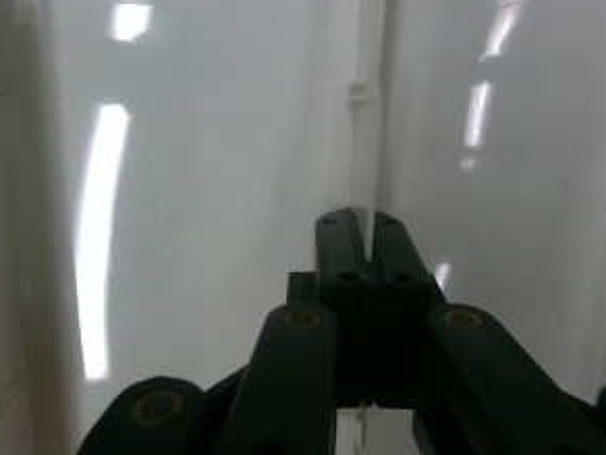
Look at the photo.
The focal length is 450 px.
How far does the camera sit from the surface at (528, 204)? 17.0 cm.
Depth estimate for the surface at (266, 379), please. Approximately 6.0 cm.
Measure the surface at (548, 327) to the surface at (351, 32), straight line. Estimated: 13.8 cm.
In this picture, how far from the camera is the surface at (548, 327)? It's 17.9 cm away.
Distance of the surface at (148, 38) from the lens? It's roughly 16.3 cm from the lens.
